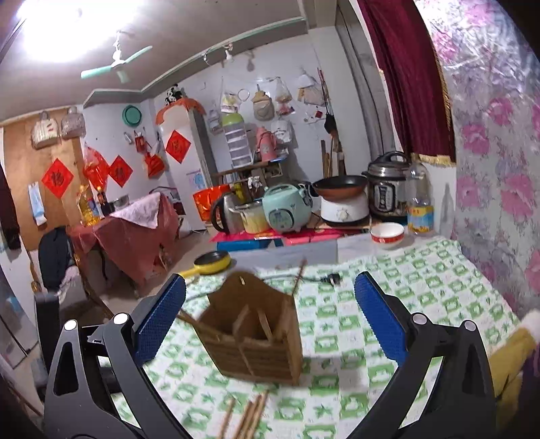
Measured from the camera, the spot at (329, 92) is 185 centimeters away.
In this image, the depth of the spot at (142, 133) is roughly 252 centimeters.
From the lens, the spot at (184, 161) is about 238 centimeters away.
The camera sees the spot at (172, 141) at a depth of 231 centimeters.
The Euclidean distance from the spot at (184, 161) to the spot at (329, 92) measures 189 centimeters.
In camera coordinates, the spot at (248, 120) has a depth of 231 centimeters.
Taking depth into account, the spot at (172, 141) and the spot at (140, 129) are 81 centimeters apart.
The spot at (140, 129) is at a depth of 249 centimeters.
